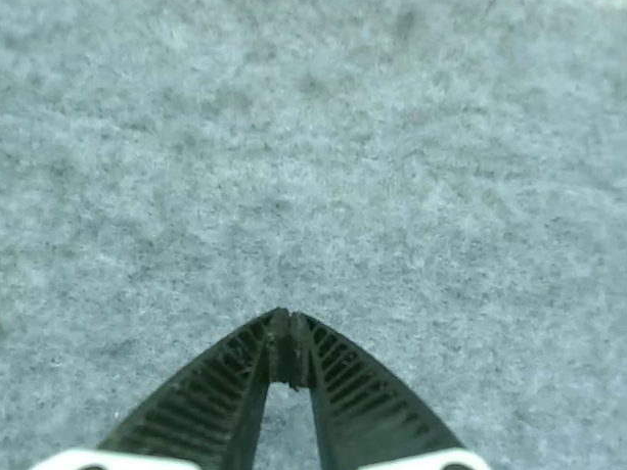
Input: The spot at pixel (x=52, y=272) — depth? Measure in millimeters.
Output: 147 millimeters
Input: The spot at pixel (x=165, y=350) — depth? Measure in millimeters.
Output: 146 millimeters
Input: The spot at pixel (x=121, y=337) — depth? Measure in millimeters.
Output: 146 millimeters
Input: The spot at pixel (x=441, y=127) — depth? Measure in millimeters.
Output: 155 millimeters
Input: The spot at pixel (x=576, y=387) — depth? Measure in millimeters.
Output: 147 millimeters
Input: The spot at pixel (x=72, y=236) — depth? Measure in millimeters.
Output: 148 millimeters
